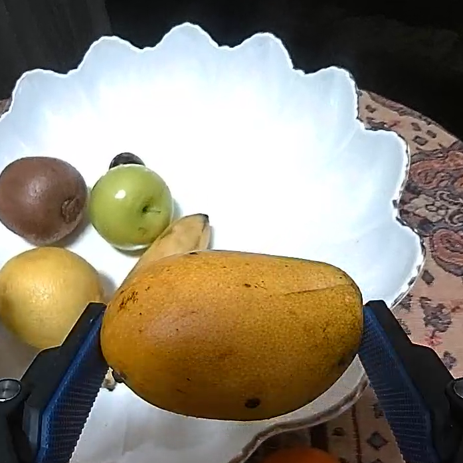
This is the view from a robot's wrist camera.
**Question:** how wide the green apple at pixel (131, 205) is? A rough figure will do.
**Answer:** 5 centimeters

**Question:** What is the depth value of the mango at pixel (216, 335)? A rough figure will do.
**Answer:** 10 centimeters

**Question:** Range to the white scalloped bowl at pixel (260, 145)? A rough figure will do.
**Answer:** 27 centimeters

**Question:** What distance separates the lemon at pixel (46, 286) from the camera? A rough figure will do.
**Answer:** 17 centimeters

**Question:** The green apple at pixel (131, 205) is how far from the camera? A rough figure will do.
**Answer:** 22 centimeters

